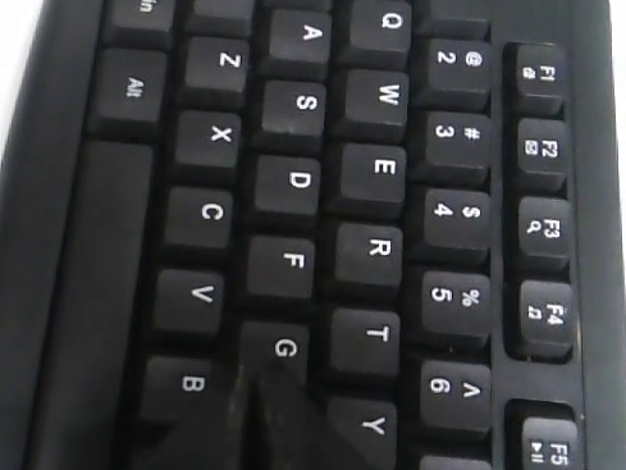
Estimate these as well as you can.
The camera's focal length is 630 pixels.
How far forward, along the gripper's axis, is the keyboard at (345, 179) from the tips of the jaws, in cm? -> approx. 3.9 cm
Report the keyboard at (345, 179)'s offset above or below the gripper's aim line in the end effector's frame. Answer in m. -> up: 0.041 m
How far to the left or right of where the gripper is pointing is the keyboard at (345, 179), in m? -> right: 0.022 m
